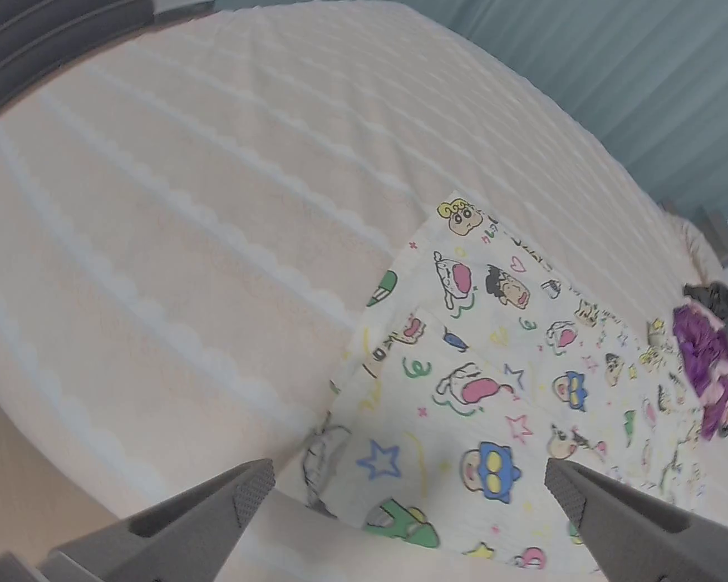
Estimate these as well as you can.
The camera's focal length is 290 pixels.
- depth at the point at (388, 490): 14 cm
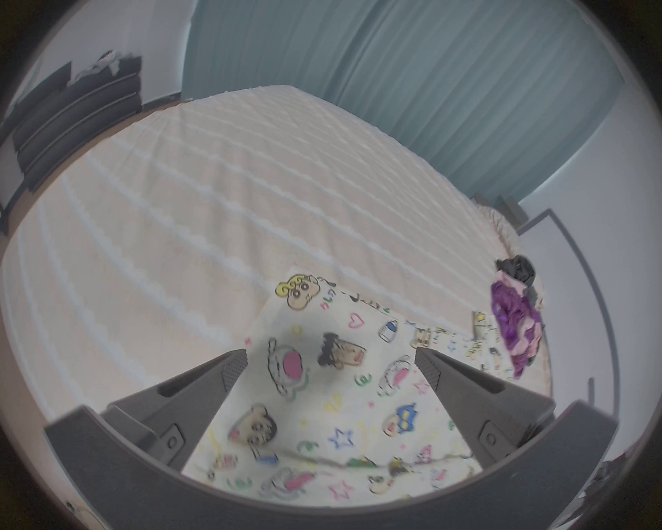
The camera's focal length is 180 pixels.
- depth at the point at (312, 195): 32 cm
